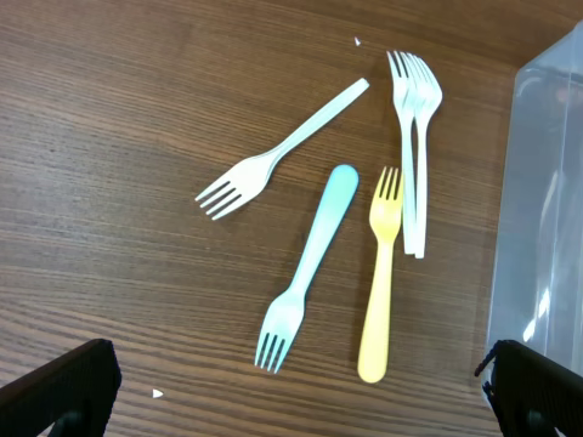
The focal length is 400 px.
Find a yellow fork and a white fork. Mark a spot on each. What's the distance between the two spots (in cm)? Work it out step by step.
Yellow fork: pixel (388, 199), depth ~ 30.6 cm
White fork: pixel (239, 183), depth ~ 28.5 cm
Difference across the image ~ 11.2 cm
Depth difference = 30.6 - 28.5 = 2.1 cm
Distance = sqrt(difference across the image**2 + depth difference**2) = sqrt(11.2**2 + 2.1**2) = 11.4 cm
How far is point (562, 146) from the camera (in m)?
0.271
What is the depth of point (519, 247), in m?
0.306
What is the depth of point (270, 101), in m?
0.300
